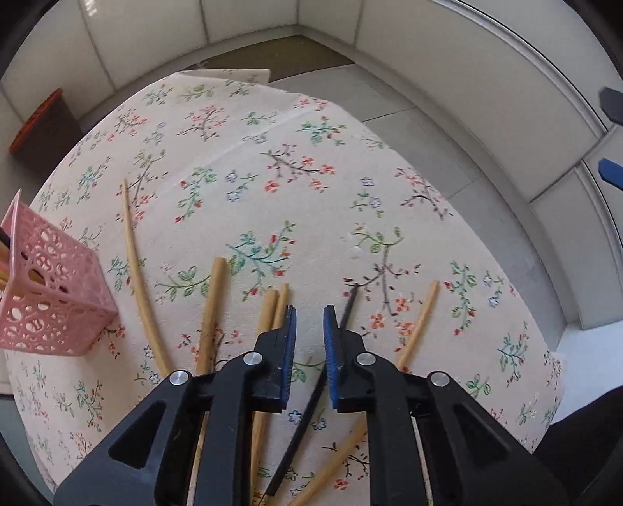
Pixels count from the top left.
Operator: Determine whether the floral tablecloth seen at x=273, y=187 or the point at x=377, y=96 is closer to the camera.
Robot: The floral tablecloth seen at x=273, y=187.
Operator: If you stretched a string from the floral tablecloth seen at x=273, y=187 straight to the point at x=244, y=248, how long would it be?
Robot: Approx. 5.1 centimetres.
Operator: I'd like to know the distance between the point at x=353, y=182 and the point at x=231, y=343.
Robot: Approx. 14.1 centimetres.
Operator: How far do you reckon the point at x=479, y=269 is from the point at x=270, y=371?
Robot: Approx. 17.0 centimetres.
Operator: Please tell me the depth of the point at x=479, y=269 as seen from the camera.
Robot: Approx. 15.6 centimetres.
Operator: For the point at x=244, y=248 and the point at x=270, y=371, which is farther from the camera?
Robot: The point at x=244, y=248.
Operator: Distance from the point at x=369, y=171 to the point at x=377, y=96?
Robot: Approx. 62.4 centimetres.
